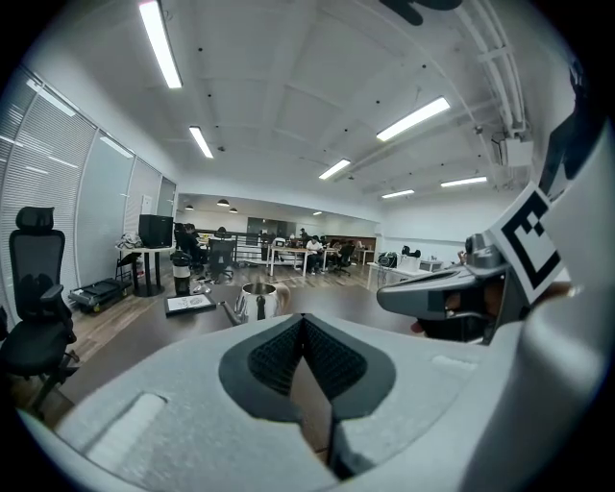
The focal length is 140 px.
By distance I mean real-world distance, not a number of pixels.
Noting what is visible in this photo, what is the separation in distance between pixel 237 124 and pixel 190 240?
3.038 meters

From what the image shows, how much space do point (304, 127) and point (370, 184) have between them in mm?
3604

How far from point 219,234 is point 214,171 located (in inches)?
104.28

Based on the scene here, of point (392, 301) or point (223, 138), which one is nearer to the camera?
point (392, 301)

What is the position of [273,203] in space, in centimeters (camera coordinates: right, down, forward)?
(-102.1, -133.5, 471.4)

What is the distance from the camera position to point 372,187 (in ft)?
17.742

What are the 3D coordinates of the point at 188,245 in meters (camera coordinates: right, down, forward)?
(-2.592, 0.057, 2.779)

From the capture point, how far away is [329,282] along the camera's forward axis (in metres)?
3.570

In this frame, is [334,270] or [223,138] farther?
[334,270]

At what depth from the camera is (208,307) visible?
1.665ft

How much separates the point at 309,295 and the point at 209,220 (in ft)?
19.496

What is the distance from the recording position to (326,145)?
11.543 ft

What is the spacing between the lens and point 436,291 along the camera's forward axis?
0.319 feet

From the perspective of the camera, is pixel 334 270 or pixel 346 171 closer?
pixel 346 171

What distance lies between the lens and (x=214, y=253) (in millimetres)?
2564

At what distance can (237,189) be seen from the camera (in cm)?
421.7

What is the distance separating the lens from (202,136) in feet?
6.787

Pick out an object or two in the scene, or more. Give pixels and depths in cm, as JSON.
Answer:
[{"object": "kettle", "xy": [257, 300], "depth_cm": 34.8}]
